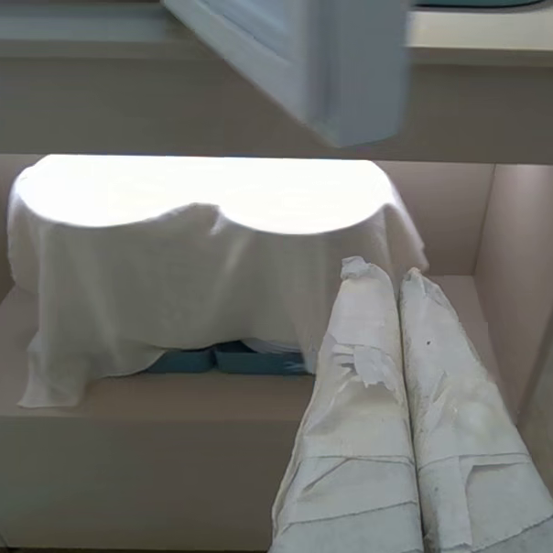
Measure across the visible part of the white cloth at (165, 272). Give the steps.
True size ≈ 59.3 cm
Edge pixels: (17, 283), (422, 253)
Size in pixels = √((422 - 17)² + (283 - 253)²) = 406 px
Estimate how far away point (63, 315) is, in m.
0.81
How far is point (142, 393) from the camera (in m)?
0.86
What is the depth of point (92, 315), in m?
0.81
